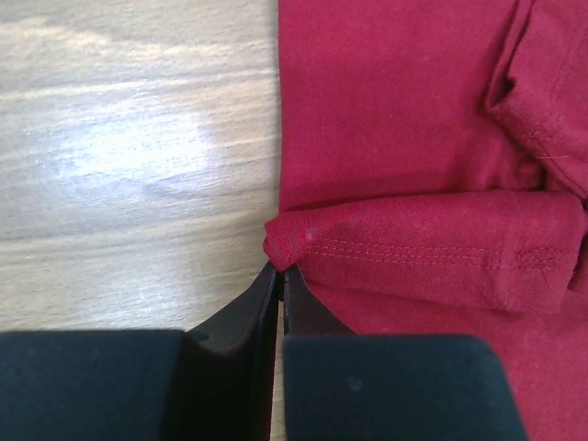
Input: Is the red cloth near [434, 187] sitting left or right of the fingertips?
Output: Right.
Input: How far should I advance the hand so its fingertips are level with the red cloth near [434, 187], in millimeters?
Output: 33 mm.
